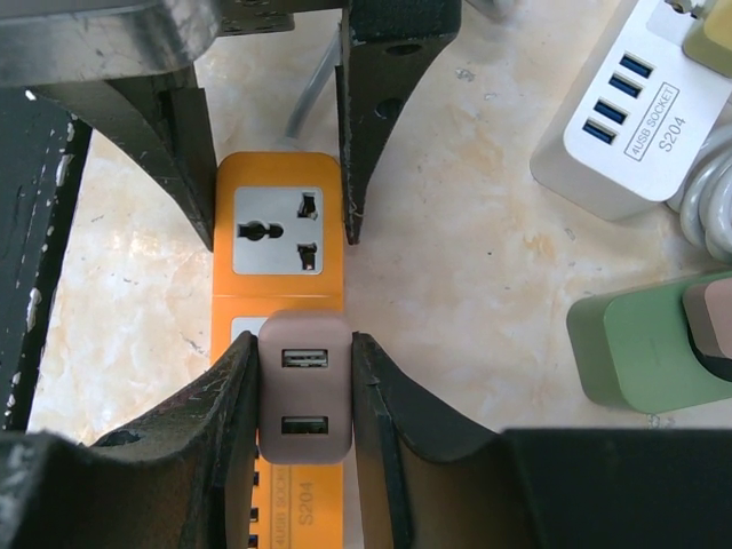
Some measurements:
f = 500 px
Please report the distance between the lens and point column 311, row 281.
[A] 13.2 inches
[B] 7.2 inches
[B] 7.2 inches
Please report the distance between the lens and point column 64, row 251.
[A] 4.3 inches
[B] 2.2 inches
[C] 16.0 inches
[D] 8.3 inches
[D] 8.3 inches
Please report the distance between the lens and point column 273, row 494.
[A] 20.7 inches
[B] 6.8 inches
[C] 36.1 inches
[D] 11.9 inches
[B] 6.8 inches
